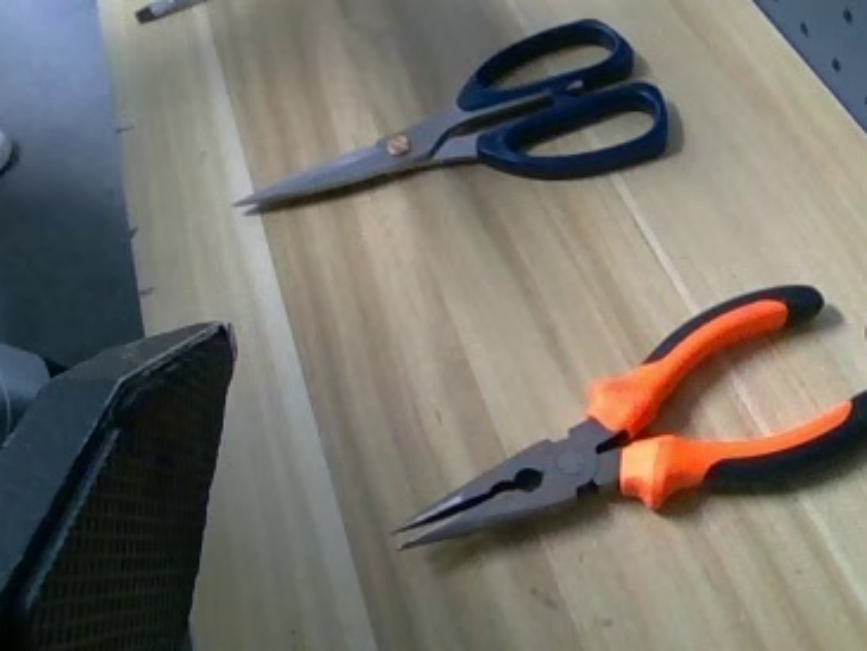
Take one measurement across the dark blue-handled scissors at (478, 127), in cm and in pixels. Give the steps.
Real size ~ 15.6 cm
Edge pixels: (275, 183), (641, 83)
Size in the image = sqrt((641 - 275)**2 + (183 - 83)**2) = 379 px
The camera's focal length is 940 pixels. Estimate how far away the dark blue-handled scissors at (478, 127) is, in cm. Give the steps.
Distance from the camera = focal length * real size / size in the image = 940 * 15.6 / 379 = 38.7 cm
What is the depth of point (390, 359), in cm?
33.2
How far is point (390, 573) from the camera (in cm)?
28.7
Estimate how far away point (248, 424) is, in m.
0.324
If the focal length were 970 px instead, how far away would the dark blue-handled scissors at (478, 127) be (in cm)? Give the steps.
Distance from the camera = focal length * real size / size in the image = 970 * 15.6 / 379 = 39.9 cm
